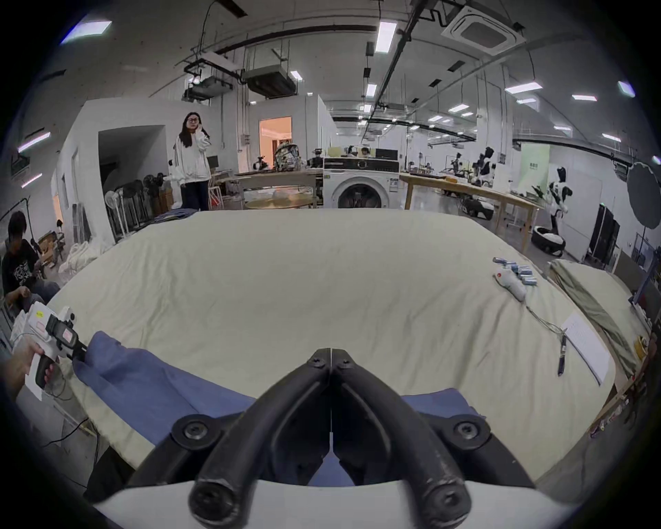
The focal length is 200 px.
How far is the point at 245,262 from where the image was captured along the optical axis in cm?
50.8

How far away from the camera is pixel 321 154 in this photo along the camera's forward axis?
264.0cm

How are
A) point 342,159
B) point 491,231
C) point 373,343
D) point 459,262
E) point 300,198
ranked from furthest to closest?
point 491,231
point 300,198
point 342,159
point 459,262
point 373,343

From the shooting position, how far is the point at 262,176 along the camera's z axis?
4.838 feet

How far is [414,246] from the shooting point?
23.61 inches

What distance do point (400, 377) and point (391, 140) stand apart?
8.524 meters

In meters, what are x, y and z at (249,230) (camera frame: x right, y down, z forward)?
(-0.322, -0.137, 0.733)

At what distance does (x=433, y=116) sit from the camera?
566.5 cm

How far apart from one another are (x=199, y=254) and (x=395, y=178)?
1.367 meters

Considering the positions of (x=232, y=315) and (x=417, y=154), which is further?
(x=417, y=154)

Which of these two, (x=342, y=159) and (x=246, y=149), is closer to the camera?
(x=342, y=159)

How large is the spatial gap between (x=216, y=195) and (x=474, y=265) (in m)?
4.887

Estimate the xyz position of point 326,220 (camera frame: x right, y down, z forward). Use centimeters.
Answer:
(-1.9, -18.9, 82.7)

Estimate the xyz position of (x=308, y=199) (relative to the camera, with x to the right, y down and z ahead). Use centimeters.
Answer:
(-22.2, -65.2, 187.9)

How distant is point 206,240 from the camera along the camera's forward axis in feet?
2.119

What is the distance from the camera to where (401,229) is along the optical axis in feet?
2.391

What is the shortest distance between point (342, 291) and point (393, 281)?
124 millimetres

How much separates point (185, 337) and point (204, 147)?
7.593 feet

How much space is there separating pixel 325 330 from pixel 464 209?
453.9 centimetres

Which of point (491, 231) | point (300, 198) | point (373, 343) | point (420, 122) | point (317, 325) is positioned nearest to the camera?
point (373, 343)

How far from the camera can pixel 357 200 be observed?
4.912ft

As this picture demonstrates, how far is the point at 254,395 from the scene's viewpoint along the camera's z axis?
211 mm

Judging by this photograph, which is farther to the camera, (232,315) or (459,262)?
(459,262)
